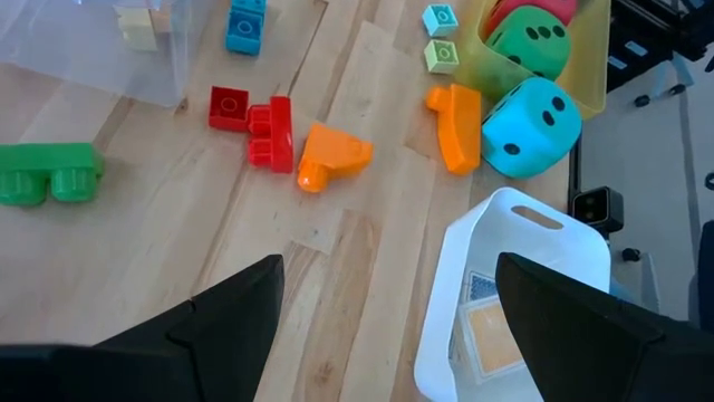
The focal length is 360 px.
The real width of the green block @ (440, 51) is roughly 39 mm.
The range from the camera to the green block @ (440, 51) is 427 mm.
The green die @ (529, 38) appears at a camera distance of 395 mm.
